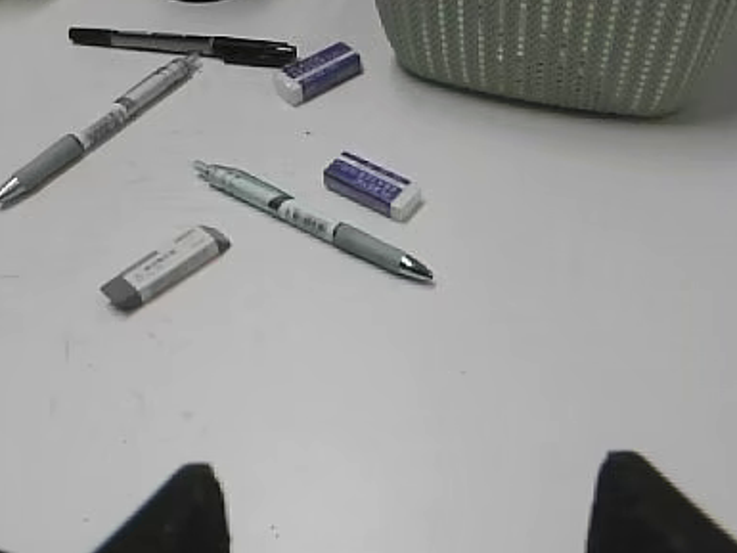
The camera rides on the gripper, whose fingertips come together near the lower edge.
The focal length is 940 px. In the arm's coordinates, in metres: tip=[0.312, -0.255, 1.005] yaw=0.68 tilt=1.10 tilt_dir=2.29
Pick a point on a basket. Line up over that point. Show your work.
Basket: pixel (602, 12)
Going straight down, the gripper lands: below the picture
Error right in the picture ≈ 0.088 m
Error up in the picture ≈ 0.348 m
Picture right, in the arm's axes = (cos(yaw), sin(yaw)) = (cos(0.68), sin(0.68)) = (0.778, 0.629)
Picture up, in the arm's axes = (-sin(yaw), cos(yaw)) = (-0.629, 0.778)
Move = error right × picture right + error up × picture up = 0.088 × (0.778, 0.629) + 0.348 × (-0.629, 0.778) = (-0.150, 0.326) m
Target = tip + move = (0.312, -0.255) + (-0.150, 0.326) = (0.162, 0.071) m
Length of the move = √((-0.150)² + 0.326²) = 0.359 m
Already lined up (within 0.02 m)? 0.359 ≥ 0.02, so no
